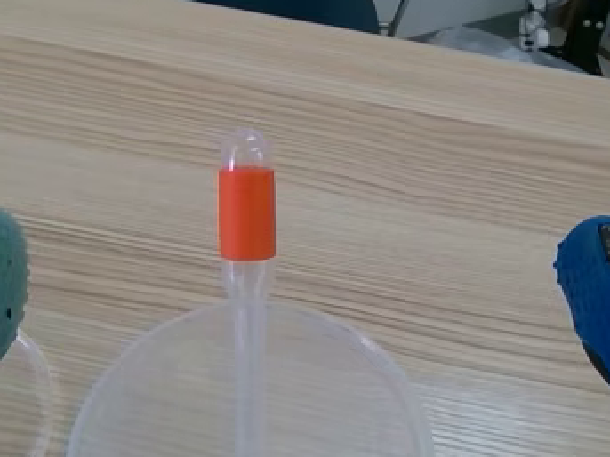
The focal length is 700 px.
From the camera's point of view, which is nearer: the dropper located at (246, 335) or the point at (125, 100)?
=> dropper located at (246, 335)
